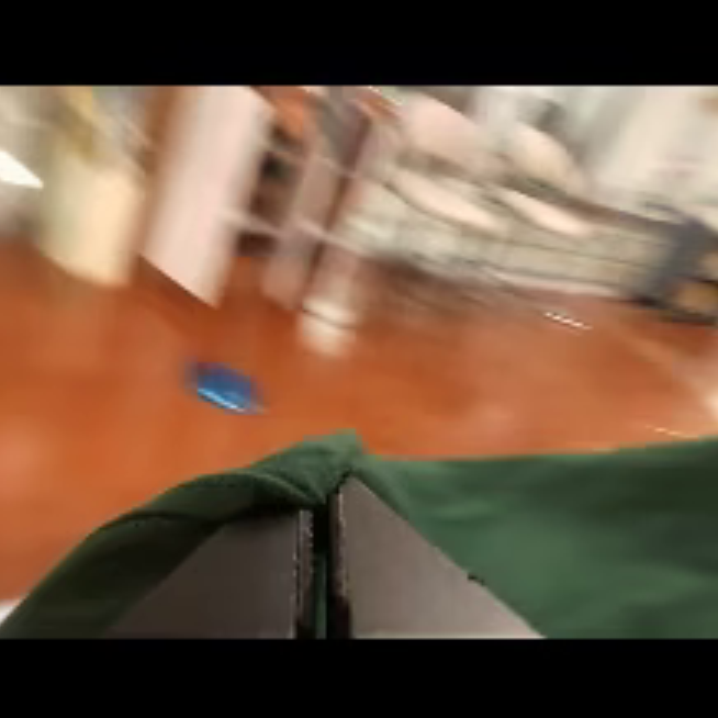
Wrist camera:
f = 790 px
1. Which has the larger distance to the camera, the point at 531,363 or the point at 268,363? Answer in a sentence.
Of the point at 531,363 and the point at 268,363, the one with the larger depth is the point at 531,363.
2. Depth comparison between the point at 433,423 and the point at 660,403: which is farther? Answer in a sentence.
Of the pair the point at 433,423 and the point at 660,403, the one farther out is the point at 660,403.
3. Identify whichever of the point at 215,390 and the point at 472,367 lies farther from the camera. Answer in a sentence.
In this photo, of the point at 215,390 and the point at 472,367, the more distant one is the point at 472,367.
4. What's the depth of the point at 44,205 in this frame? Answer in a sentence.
The picture puts the point at 44,205 at a depth of 4.3 ft.
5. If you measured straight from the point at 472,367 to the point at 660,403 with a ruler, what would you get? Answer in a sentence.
distance from the point at 472,367 to the point at 660,403 is roughly 1.8 ft
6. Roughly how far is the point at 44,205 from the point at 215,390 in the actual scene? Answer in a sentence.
The segment joining the point at 44,205 and the point at 215,390 has a length of 1.4 ft.
